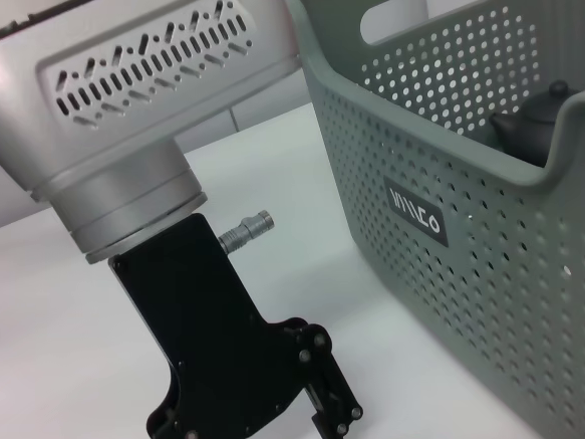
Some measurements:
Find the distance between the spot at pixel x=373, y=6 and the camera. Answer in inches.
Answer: 16.7 inches
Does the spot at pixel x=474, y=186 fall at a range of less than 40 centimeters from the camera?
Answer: Yes
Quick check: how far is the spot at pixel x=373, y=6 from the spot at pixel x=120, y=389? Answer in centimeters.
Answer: 31.1 centimeters
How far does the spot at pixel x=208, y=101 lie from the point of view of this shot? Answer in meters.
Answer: 0.215 meters
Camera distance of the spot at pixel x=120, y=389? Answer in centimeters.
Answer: 40.7 centimeters
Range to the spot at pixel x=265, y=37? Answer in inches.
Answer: 8.6 inches
